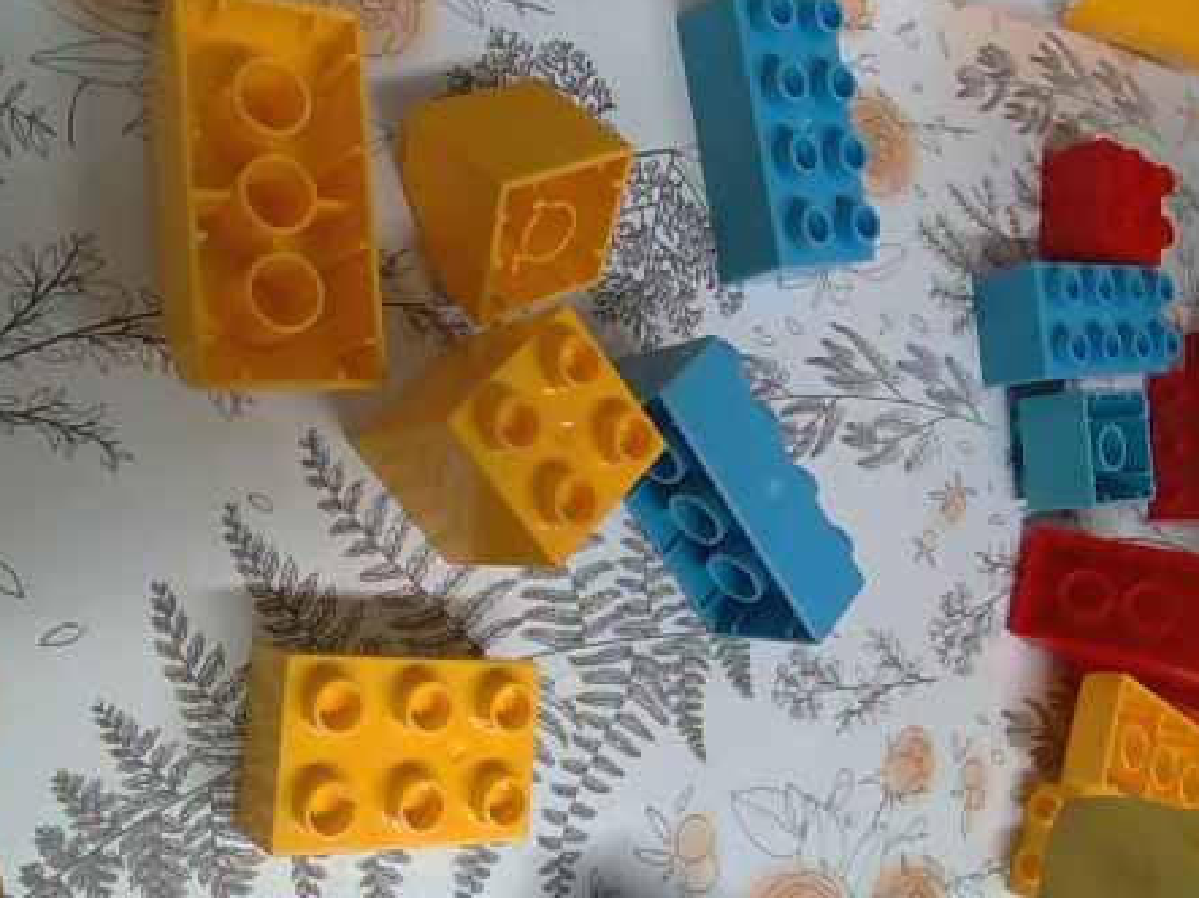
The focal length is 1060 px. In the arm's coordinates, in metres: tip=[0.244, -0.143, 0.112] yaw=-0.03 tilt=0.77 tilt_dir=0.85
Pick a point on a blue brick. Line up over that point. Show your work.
Blue brick: pixel (770, 85)
Going straight down, the gripper lands at: (204, 731)
Offset right in the image ~ 0.113 m
Offset up in the image ~ 0.131 m
Image right, in the arm's axes = (cos(yaw), sin(yaw)) = (cos(-0.03), sin(-0.03)) = (1.000, -0.030)
Image up, in the arm's axes = (-sin(yaw), cos(yaw)) = (0.030, 1.000)
Move = offset right * image right + offset up * image up = 0.113 * (1.000, -0.030) + 0.131 * (0.030, 1.000) = (0.117, 0.128) m
Target = tip + move = (0.244, -0.143) + (0.117, 0.128) = (0.361, -0.015) m
Distance to move = sqrt(0.117**2 + 0.128**2) = 0.173 m
Lined up already (within 0.02 m)? 0.173 >= 0.02, so no
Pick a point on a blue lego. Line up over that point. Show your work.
Blue lego: pixel (1051, 317)
Going straight down, the gripper lands at: (204, 731)
Offset right in the image ~ 0.219 m
Offset up in the image ~ 0.094 m
Image right, in the arm's axes = (cos(yaw), sin(yaw)) = (cos(-0.03), sin(-0.03)) = (1.000, -0.030)
Image up, in the arm's axes = (-sin(yaw), cos(yaw)) = (0.030, 1.000)
Move = offset right * image right + offset up * image up = 0.219 * (1.000, -0.030) + 0.094 * (0.030, 1.000) = (0.222, 0.087) m
Target = tip + move = (0.244, -0.143) + (0.222, 0.087) = (0.466, -0.056) m
Distance to move = sqrt(0.222**2 + 0.087**2) = 0.238 m
Lined up already (within 0.02 m)? 0.238 >= 0.02, so no
